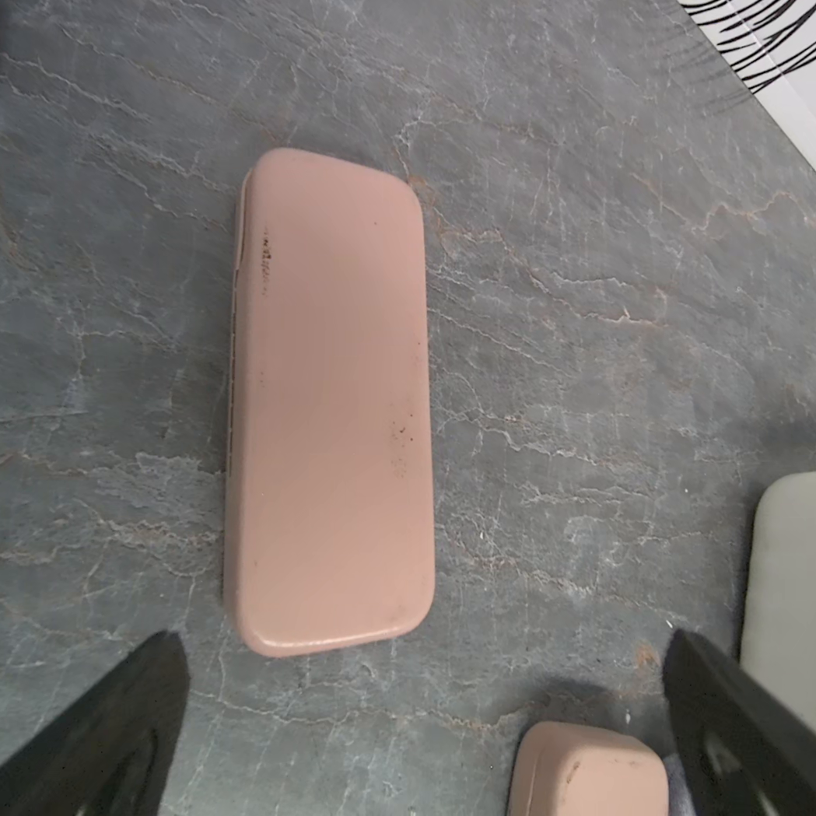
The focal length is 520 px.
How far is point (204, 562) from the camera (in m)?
0.18
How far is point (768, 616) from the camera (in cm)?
29.7
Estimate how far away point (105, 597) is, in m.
0.17
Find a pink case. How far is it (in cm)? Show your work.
Pixel: (332, 399)
Edge pixels: (230, 402), (429, 402)
Size in pixels = 429 - 230 = 199 px
Real size ~ 7.0 cm
Distance = focal length * real size / size in pixels = 520 * 7.0 / 199 = 18.3 cm
